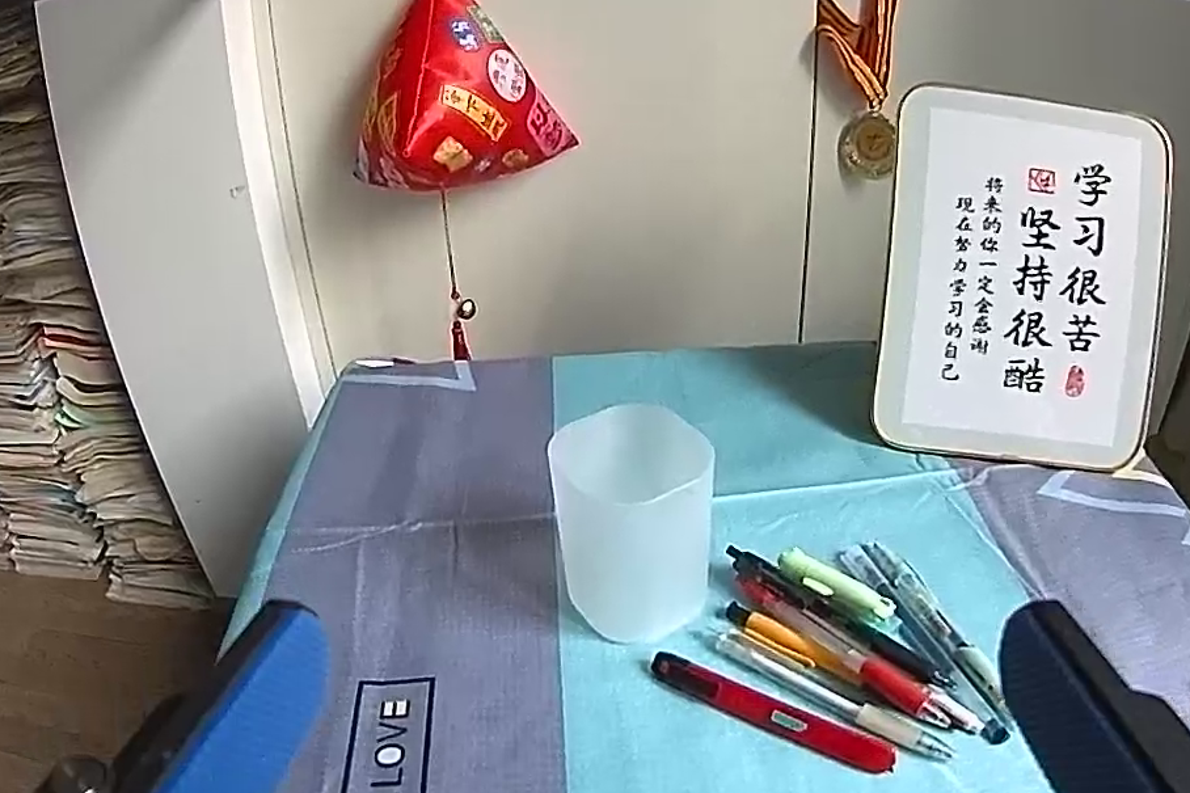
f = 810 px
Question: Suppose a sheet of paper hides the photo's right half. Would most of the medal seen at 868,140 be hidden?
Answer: yes

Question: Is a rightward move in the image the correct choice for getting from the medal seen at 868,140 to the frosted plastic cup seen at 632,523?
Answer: no

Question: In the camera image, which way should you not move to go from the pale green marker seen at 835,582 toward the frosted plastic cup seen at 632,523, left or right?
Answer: right

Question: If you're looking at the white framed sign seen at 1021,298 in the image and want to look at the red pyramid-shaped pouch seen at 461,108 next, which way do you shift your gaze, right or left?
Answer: left

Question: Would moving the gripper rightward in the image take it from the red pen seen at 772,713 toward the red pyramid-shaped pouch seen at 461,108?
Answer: no

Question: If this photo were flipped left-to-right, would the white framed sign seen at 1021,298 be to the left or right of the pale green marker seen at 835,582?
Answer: left

